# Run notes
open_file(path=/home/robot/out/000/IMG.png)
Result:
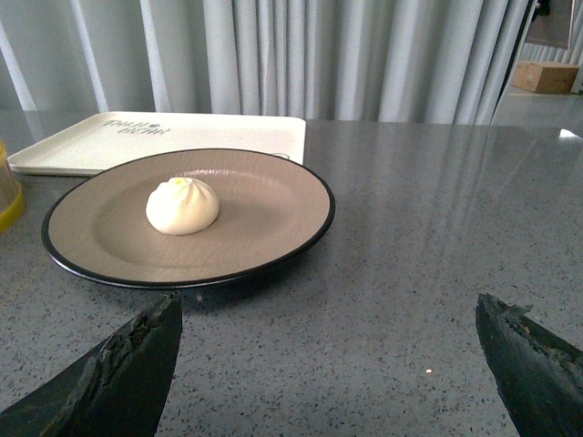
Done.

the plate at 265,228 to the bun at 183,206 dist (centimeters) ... 7.0
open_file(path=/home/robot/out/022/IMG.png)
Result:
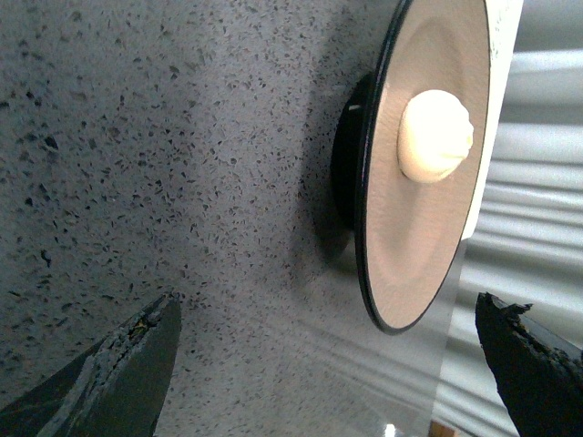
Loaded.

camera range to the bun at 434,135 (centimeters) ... 21.4
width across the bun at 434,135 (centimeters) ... 4.6
